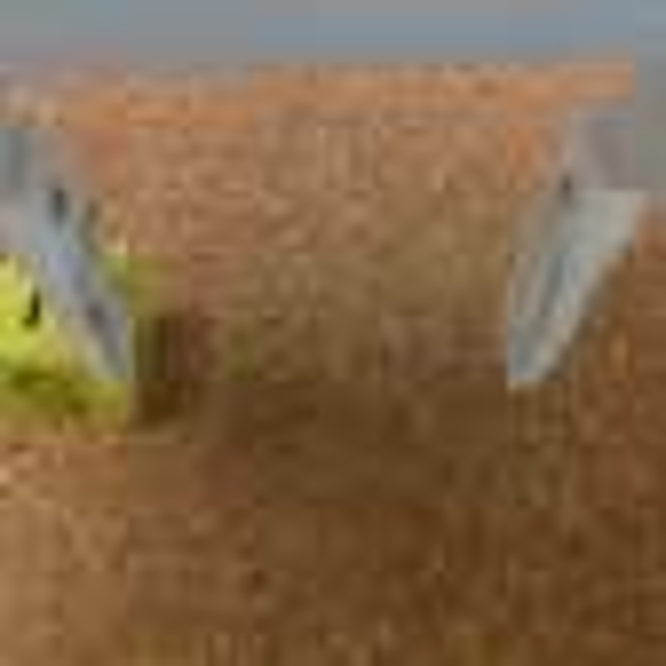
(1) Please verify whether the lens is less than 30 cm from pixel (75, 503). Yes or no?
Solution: Yes
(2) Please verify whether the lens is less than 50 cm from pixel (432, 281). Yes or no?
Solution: Yes
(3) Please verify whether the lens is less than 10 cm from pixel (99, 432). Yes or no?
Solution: No
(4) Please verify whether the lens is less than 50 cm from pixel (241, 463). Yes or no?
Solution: Yes
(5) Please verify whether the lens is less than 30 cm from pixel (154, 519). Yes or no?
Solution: Yes
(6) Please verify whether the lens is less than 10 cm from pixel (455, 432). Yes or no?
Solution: No
